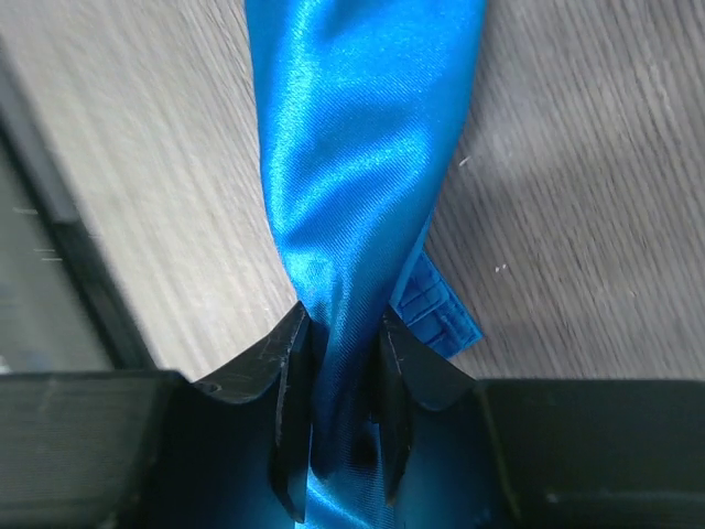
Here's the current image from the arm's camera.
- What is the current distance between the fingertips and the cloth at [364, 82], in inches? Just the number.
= 3.0
